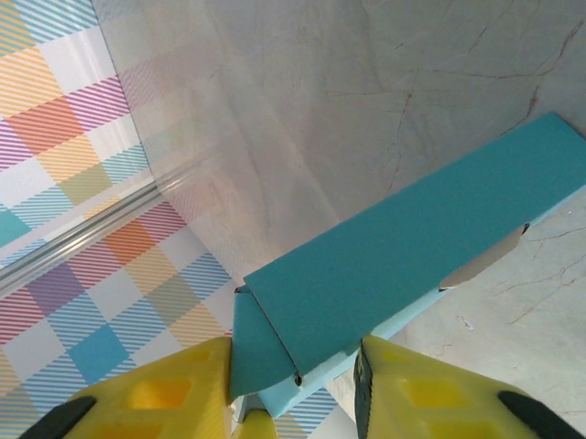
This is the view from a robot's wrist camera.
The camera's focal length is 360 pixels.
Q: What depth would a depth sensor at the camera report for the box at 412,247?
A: 100 millimetres
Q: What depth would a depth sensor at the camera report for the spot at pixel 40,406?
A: 660 millimetres
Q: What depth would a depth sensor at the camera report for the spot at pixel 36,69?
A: 496 millimetres
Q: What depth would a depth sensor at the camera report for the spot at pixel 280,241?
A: 420 millimetres
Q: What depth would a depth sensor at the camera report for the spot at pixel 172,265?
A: 819 millimetres
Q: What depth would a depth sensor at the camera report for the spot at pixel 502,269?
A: 191 millimetres
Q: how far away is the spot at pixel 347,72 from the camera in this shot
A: 196 millimetres
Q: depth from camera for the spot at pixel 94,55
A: 536 millimetres
